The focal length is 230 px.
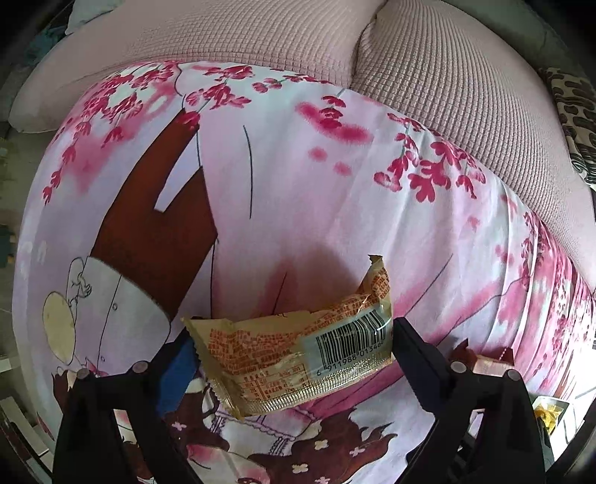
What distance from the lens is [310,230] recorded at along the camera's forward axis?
4.76 inches

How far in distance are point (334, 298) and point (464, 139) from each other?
0.19 metres

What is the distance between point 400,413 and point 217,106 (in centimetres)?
24.4

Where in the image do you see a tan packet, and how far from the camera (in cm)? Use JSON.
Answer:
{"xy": [298, 357], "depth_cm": 8.6}

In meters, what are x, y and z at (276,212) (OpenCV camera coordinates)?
(-0.011, -0.023, 0.120)

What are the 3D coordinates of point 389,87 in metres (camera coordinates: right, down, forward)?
(0.089, -0.162, 0.162)

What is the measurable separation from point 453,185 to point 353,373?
13.7cm

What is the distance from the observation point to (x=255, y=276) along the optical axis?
4.58 inches

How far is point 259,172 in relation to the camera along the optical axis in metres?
0.12

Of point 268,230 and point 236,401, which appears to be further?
point 268,230

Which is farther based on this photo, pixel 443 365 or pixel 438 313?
pixel 438 313

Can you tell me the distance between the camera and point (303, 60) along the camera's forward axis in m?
0.16

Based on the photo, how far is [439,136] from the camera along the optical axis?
138mm

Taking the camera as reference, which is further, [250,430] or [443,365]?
[250,430]

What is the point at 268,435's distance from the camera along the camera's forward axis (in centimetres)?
11.7

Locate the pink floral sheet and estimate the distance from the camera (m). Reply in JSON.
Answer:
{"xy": [298, 193], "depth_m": 0.122}

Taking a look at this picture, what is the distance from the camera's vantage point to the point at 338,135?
0.13 meters

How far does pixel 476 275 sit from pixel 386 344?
3.74 inches

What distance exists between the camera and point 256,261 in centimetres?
11.7
